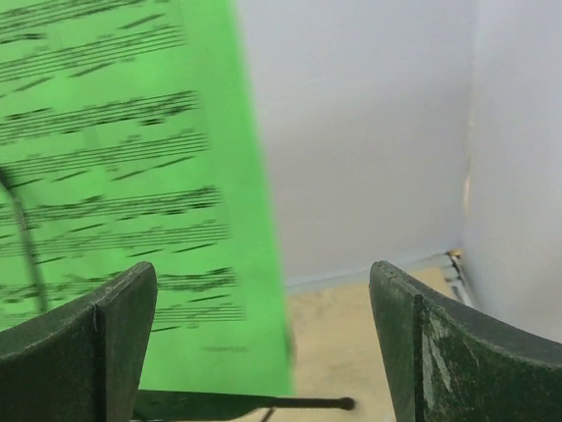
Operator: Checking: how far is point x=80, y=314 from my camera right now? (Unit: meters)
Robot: Somewhere near 0.091 m.
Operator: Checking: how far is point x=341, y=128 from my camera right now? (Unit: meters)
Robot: Somewhere near 0.633 m.
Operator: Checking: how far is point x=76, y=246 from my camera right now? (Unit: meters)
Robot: Somewhere near 0.204 m.
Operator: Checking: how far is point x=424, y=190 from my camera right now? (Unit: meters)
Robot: Somewhere near 0.711 m.
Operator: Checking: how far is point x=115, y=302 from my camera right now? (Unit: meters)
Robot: Somewhere near 0.105 m.
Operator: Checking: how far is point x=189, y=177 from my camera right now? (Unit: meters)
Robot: Somewhere near 0.180 m.
